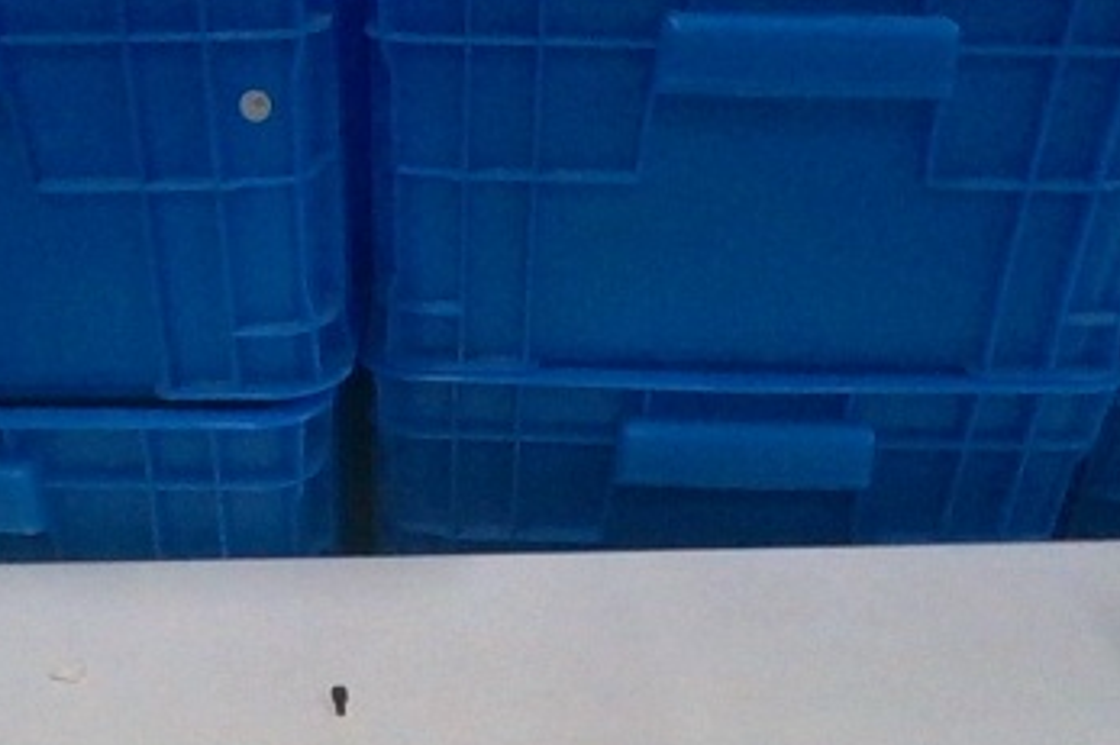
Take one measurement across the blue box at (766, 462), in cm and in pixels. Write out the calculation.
True span ≈ 29.2 cm
Edges: (379, 462), (1076, 462)
Span in the image = 1076 - 379 = 697 px
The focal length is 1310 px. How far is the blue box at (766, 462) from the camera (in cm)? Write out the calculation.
Depth = focal length × true span / span in the image = 1310 × 29.2 / 697 = 54.9 cm
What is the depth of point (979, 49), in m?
0.454
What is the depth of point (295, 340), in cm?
47.7
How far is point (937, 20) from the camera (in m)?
0.445
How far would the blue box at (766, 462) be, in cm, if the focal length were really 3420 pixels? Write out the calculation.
Depth = focal length × true span / span in the image = 3420 × 29.2 / 697 = 143.3 cm
